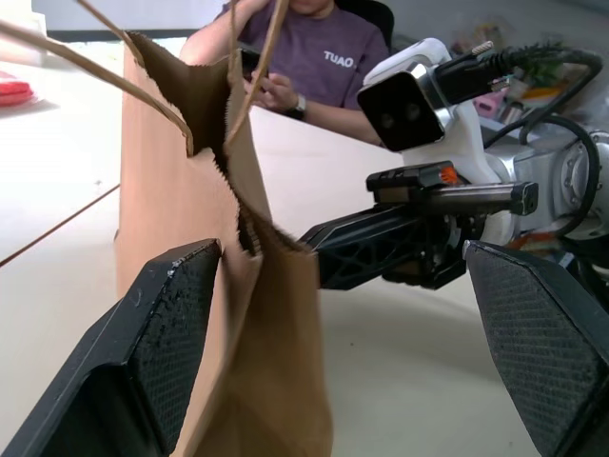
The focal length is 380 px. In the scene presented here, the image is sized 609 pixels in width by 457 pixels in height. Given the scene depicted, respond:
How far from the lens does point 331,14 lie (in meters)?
0.981

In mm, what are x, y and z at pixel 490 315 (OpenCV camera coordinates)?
(45, 21, 90)

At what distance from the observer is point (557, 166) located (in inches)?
9.35

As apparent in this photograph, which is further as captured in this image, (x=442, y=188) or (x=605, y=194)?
(x=605, y=194)

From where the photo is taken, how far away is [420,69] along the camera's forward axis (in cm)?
17.8

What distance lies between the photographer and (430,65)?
7.08 inches

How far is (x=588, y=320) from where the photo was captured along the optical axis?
61mm

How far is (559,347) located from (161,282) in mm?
72

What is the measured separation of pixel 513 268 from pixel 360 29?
1054 mm

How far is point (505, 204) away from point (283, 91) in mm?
795

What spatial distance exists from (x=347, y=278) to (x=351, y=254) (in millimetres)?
11

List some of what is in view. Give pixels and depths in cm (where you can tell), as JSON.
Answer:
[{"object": "counter", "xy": [400, 382]}, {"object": "purple T-shirt", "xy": [335, 59], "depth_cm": 95.4}]

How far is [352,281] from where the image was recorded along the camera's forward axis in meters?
0.161

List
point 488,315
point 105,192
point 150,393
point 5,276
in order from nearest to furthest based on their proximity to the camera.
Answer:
point 150,393
point 488,315
point 5,276
point 105,192

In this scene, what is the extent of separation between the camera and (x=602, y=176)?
235 millimetres

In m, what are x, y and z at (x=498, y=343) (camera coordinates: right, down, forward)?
(0.045, 0.027, 0.085)

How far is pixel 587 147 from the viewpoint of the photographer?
23.4 cm

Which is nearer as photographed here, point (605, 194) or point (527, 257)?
point (527, 257)
